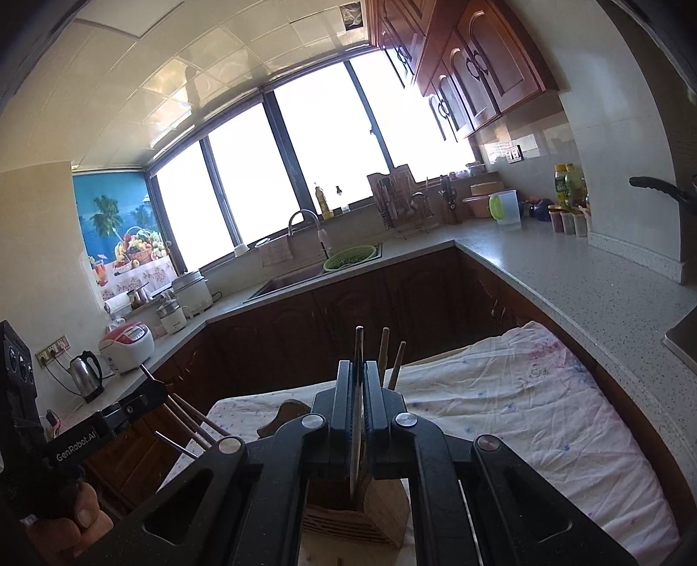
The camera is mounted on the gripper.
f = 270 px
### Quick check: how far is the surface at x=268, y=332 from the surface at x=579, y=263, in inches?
Approximately 54.5 in.

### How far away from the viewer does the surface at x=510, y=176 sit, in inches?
Maybe 51.0 in.

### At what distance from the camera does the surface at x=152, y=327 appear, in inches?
Its depth is about 56.6 in.

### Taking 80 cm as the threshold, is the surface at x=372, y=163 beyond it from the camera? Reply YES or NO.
YES

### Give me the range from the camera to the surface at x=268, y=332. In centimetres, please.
139.0 cm, roughly.

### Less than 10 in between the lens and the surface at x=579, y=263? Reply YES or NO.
NO

